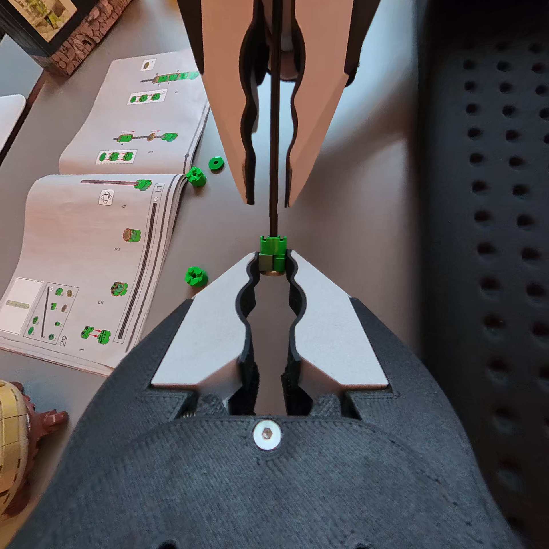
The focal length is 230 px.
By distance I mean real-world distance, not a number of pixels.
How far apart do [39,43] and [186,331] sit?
18.77 inches

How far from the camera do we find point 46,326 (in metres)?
0.218

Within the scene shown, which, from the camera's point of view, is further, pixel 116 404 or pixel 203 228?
pixel 203 228

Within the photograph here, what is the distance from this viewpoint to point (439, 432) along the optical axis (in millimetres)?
54

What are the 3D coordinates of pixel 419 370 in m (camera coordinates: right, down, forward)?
(0.042, 0.028, 0.067)

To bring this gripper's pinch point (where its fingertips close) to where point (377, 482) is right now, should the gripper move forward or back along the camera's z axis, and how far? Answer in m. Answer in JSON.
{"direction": "back", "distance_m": 0.109}

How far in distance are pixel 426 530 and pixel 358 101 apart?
280 mm

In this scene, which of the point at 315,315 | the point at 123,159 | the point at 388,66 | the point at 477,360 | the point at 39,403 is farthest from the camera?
the point at 123,159

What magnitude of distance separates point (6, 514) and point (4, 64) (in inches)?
25.05

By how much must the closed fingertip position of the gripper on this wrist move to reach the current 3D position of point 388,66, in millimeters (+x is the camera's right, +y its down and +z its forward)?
(111, -187, 71)

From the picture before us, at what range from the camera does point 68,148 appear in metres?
0.280

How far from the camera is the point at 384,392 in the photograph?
0.204ft

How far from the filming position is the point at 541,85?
164 mm

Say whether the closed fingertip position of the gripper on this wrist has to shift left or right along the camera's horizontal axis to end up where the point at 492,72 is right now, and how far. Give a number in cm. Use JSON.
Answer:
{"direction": "right", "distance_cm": 16.5}

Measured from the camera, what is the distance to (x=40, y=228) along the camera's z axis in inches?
9.70

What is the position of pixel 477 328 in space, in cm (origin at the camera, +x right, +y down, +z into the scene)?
(11.4, 3.0, 12.9)

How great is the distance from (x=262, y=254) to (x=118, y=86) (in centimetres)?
35.6

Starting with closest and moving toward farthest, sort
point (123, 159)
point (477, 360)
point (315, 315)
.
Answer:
1. point (315, 315)
2. point (477, 360)
3. point (123, 159)

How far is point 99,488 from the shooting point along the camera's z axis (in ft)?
0.141

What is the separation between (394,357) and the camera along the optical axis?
0.071 m

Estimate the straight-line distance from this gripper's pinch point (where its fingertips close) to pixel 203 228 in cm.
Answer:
9.5

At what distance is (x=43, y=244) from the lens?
0.245 meters

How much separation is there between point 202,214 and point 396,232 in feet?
0.557

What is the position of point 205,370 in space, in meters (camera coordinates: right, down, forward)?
(-0.020, 0.028, 0.067)

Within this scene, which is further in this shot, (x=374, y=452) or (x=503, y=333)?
(x=503, y=333)

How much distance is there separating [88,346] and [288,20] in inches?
10.86

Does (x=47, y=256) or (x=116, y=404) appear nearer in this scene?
(x=116, y=404)
